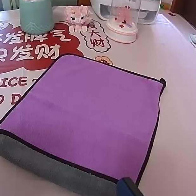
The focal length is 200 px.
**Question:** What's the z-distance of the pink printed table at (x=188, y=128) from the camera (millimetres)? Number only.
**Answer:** 425

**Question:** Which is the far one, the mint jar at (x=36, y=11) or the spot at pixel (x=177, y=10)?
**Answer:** spot at pixel (x=177, y=10)

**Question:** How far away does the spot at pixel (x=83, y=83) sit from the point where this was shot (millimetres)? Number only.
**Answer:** 454

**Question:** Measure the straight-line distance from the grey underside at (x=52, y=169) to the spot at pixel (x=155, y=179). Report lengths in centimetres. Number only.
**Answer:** 19.1

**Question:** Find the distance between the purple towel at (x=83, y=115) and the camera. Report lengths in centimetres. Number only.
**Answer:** 39.5

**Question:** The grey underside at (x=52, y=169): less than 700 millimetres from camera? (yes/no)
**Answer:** yes

